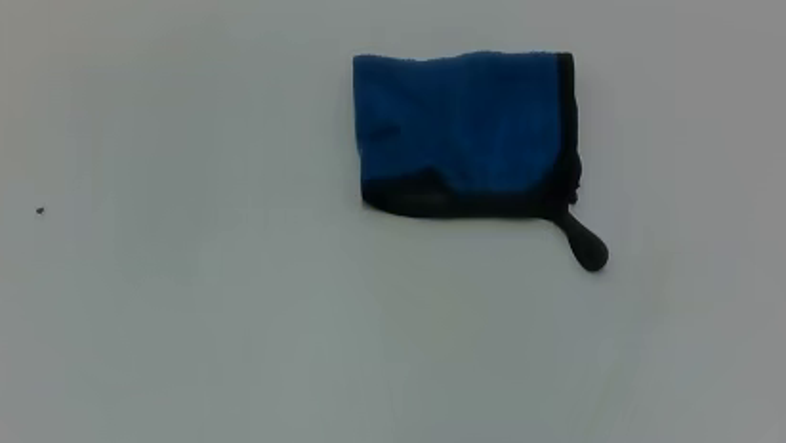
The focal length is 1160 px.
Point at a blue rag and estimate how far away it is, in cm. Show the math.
Position in the image: (468, 136)
Endpoints: (361, 166), (579, 160)
Span in the image = sqrt((579 - 361)**2 + (166 - 160)**2) = 218 px
True span ~ 11.1 cm
Distance from the camera = focal length * true span / span in the image = 1160 * 11.1 / 218 = 59.1 cm
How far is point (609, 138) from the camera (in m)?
0.615
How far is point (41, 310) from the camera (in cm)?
56.0
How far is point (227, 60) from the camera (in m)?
0.643
